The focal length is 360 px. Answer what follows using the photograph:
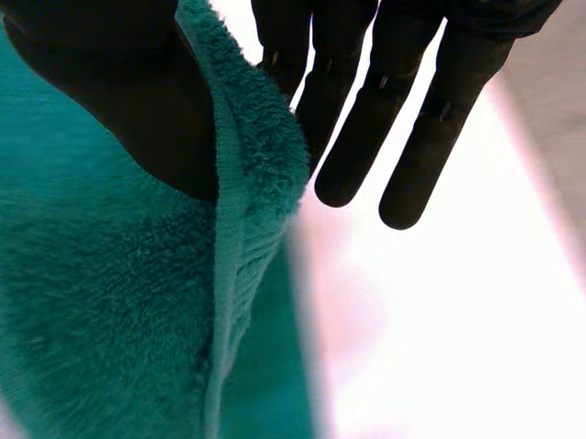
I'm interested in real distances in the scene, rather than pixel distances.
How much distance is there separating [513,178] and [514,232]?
0.308ft

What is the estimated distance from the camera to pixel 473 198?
1.572ft

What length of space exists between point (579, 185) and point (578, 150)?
49 mm

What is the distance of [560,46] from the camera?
0.49 m

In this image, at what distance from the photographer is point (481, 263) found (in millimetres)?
450

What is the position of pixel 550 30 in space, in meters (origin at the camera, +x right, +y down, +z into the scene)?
(0.364, -0.259, 0.498)

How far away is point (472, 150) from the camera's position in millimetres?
514

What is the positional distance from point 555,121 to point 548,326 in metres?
0.29

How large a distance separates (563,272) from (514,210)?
4.72 inches

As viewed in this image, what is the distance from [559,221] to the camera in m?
0.53

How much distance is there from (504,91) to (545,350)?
0.38 m

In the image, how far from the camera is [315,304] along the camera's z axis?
13.49 inches

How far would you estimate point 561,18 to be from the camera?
48.7 centimetres

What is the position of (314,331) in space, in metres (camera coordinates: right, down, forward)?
(0.023, 0.108, 0.337)

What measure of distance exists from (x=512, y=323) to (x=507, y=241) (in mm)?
110

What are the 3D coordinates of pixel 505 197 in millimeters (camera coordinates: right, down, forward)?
(311, -28, 516)

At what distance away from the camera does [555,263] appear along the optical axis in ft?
1.71

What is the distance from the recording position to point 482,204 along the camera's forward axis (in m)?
0.48
